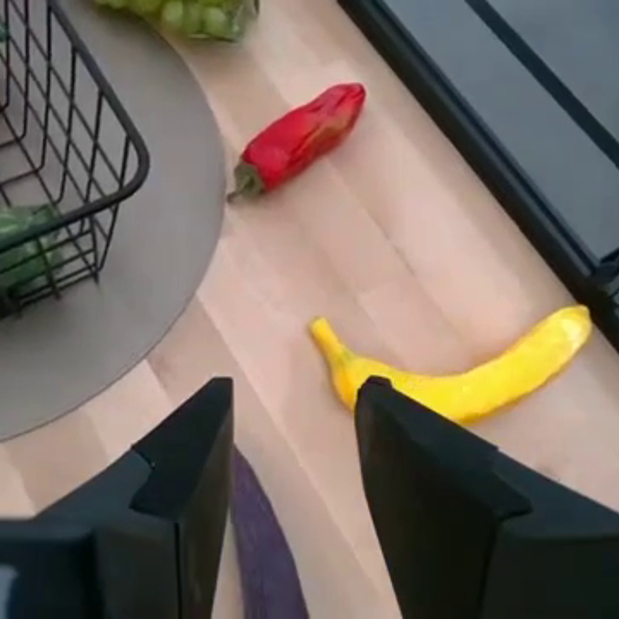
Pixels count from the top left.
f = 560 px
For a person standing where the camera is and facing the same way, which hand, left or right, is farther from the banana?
Left.
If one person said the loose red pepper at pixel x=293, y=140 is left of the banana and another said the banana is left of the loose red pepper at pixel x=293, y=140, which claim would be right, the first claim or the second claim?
The first claim.
